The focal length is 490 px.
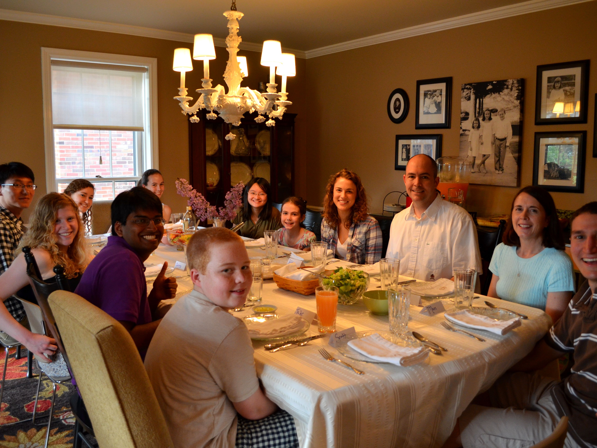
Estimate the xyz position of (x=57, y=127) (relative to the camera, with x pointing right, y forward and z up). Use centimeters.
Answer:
(-237, 483, 94)

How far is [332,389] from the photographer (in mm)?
1257

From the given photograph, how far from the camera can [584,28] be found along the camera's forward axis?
150 inches

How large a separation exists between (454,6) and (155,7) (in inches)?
103

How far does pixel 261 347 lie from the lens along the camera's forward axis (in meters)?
1.55

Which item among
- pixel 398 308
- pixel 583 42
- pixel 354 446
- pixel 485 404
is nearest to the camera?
pixel 354 446

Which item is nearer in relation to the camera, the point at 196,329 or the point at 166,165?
the point at 196,329

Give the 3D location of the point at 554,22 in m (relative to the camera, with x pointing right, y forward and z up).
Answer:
(2.08, 3.98, 1.63)

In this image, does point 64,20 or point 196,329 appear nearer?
point 196,329

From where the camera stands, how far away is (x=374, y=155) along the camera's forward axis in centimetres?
557

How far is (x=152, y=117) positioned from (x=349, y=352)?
441 centimetres

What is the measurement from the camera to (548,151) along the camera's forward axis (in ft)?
13.4

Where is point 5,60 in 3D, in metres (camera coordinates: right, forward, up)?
(-2.66, 4.47, 1.48)

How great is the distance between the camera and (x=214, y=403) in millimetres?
1340

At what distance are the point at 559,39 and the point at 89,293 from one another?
4.04 metres

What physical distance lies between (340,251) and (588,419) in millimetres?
1883

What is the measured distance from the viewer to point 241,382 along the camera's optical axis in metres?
1.34

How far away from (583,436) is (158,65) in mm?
5022

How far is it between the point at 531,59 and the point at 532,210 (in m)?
2.63

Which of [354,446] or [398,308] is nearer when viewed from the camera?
[354,446]

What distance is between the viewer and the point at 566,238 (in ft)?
12.3

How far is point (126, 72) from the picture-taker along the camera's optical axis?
516 cm

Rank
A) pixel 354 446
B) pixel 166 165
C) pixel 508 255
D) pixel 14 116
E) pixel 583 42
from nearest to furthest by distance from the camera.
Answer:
pixel 354 446 → pixel 508 255 → pixel 583 42 → pixel 14 116 → pixel 166 165
